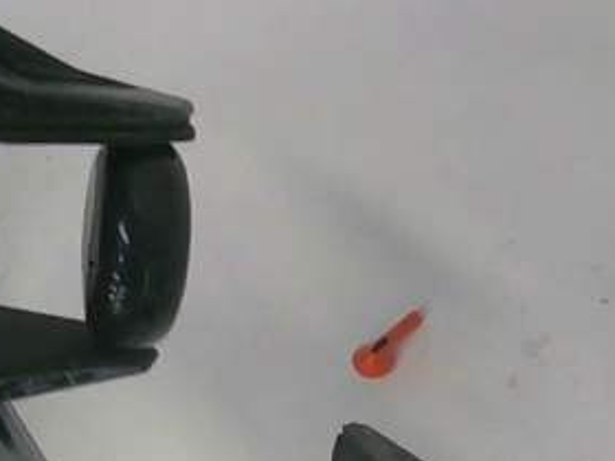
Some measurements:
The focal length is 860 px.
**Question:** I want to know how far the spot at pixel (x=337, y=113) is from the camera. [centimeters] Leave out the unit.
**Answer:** 41.0

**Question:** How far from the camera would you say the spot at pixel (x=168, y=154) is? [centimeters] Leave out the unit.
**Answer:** 18.0

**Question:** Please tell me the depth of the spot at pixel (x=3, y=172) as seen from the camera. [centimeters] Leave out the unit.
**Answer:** 56.2

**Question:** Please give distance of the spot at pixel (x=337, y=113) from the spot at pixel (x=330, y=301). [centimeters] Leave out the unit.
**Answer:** 9.1

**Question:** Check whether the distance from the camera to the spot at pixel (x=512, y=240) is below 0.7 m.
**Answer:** Yes

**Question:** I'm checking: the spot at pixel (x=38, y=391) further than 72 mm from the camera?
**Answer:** Yes

